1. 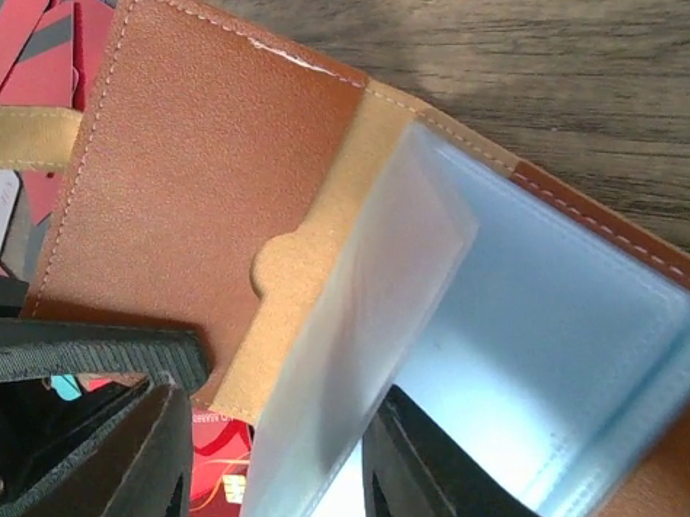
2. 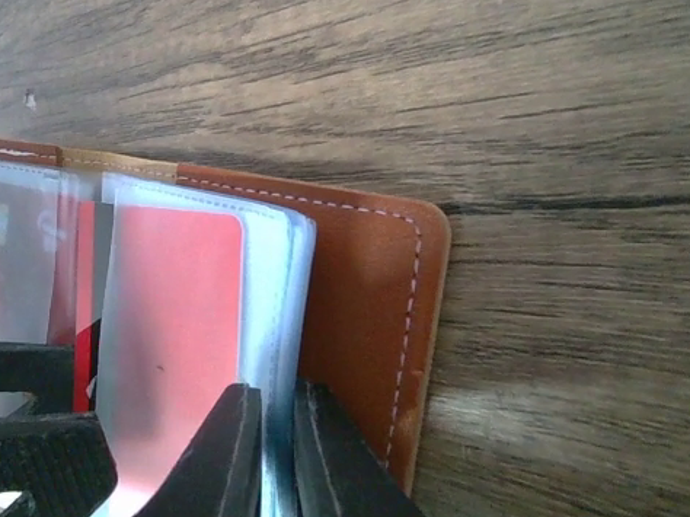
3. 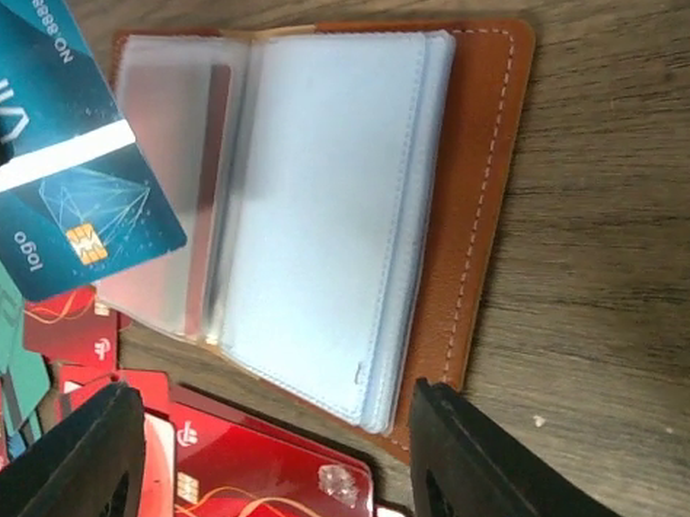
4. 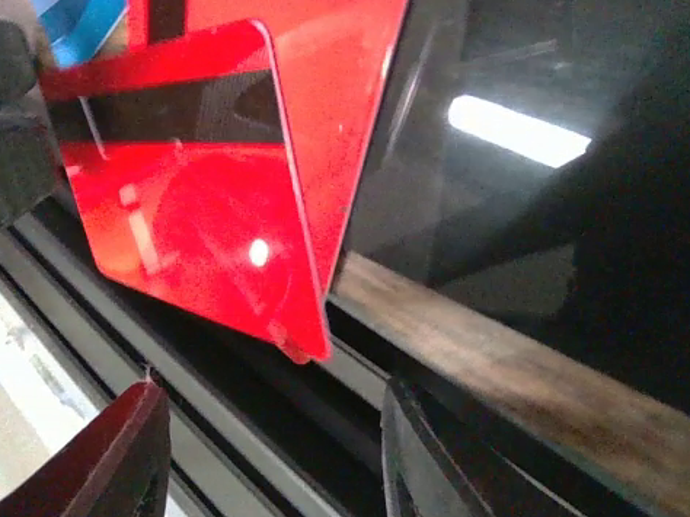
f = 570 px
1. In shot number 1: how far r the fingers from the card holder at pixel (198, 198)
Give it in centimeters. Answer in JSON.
{"result_cm": 6.0}
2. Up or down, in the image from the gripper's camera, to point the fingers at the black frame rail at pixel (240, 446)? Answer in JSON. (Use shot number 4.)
{"result": "down"}
